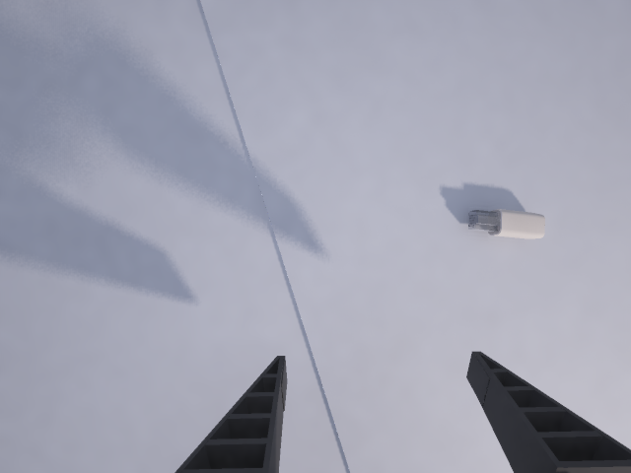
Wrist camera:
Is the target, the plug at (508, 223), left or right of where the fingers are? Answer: Right.
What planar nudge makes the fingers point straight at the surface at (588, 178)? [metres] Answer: 0.157 m to the right / 0.066 m up.
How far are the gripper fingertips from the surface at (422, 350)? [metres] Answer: 0.053 m.
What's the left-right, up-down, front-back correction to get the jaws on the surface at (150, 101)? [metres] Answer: 0.120 m to the left / 0.115 m up / 0.078 m forward.
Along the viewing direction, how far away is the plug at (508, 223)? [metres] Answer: 0.193 m.
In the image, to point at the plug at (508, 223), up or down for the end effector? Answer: Up.
